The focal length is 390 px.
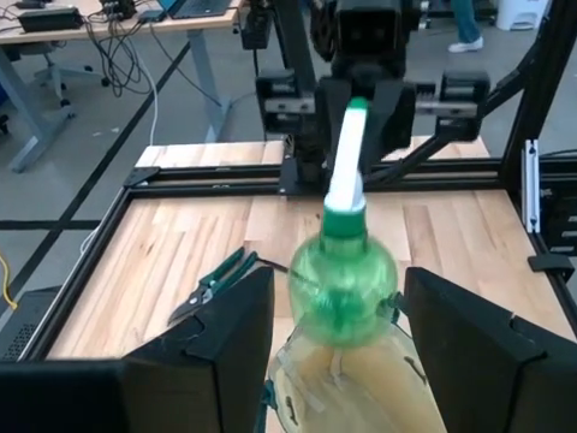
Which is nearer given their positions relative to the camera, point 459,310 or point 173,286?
point 459,310

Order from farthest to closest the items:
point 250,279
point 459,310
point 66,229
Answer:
1. point 66,229
2. point 250,279
3. point 459,310

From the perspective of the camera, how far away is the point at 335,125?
0.290 metres

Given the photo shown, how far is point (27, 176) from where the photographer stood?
2458 mm

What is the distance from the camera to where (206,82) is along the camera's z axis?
242.9 centimetres

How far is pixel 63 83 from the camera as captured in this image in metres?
3.383

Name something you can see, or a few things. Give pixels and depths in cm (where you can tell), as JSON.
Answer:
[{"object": "bag", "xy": [333, 360]}, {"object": "white handle", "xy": [349, 126], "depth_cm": 25.8}]

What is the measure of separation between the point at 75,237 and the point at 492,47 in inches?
132.14

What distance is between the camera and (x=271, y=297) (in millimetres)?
100

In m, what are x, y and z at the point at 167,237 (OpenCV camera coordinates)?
(-0.215, 0.038, 0.708)

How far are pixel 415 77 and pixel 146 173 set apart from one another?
2619 millimetres

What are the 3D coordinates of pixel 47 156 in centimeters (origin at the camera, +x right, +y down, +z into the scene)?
(-156.7, -38.7, 259.9)

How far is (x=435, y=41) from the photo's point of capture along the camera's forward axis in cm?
331.6

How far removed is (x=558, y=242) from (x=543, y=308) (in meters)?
0.307

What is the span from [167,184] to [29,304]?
1.277 ft

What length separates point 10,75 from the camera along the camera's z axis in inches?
97.91

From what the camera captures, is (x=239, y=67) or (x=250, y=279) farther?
(x=239, y=67)

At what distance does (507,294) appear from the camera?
0.547m
